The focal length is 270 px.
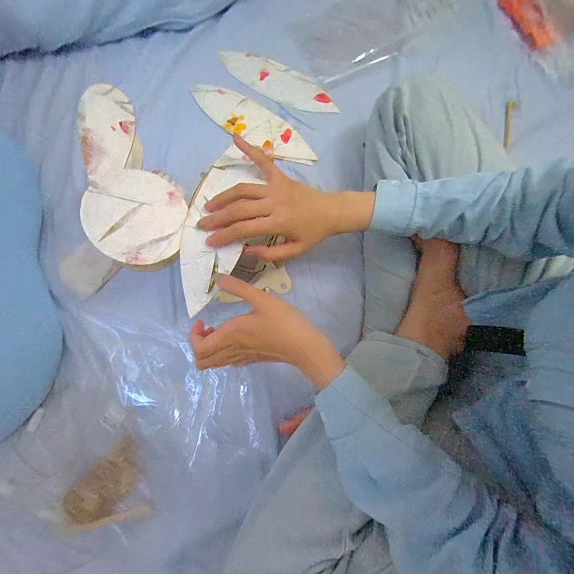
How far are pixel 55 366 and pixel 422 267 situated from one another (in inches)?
23.70

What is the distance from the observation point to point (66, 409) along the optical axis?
0.42m

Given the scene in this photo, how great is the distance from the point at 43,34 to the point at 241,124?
421 millimetres

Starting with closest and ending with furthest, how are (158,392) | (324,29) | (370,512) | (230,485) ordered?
(370,512) < (230,485) < (158,392) < (324,29)

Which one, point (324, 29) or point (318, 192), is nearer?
point (318, 192)

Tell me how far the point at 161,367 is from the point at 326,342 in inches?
11.33

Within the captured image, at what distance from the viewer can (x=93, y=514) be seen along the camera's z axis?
37.9cm

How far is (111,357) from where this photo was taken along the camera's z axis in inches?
17.19

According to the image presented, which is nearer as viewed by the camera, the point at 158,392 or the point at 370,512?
the point at 370,512

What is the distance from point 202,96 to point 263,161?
0.34 meters

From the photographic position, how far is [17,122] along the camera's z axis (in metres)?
0.57

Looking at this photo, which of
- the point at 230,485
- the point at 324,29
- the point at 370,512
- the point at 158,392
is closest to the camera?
the point at 370,512

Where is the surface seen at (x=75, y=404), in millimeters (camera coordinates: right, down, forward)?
(-329, 183, 419)

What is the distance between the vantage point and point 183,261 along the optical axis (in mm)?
328

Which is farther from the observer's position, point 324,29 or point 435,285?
point 324,29

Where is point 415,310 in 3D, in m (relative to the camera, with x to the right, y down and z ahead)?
(0.201, 0.036, 0.422)

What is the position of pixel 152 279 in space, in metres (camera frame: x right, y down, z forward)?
(-0.225, -0.012, 0.451)

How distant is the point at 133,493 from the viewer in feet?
1.27

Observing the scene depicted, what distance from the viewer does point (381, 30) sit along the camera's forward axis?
612 millimetres

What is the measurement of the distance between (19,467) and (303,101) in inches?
30.71

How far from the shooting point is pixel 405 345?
15.08 inches

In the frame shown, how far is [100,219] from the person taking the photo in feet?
0.97

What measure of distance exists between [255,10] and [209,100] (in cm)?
29.0
